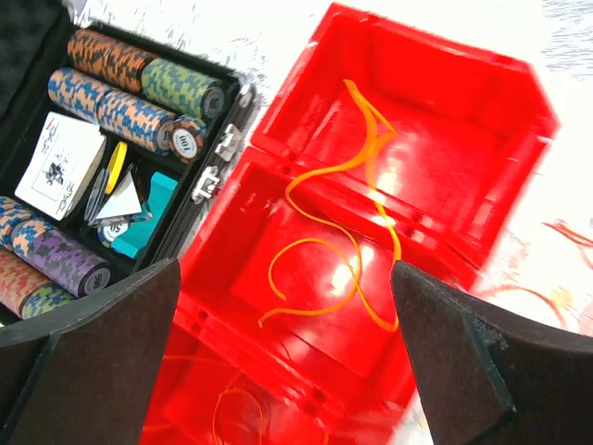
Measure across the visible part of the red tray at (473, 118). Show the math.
True size ≈ 24.8 cm
Edges: (263, 388), (453, 43)
Apparent size = √((453 - 263)² + (388 - 43)²) = 394 px
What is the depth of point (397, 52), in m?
0.26
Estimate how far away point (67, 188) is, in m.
0.35
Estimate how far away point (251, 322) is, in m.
0.26
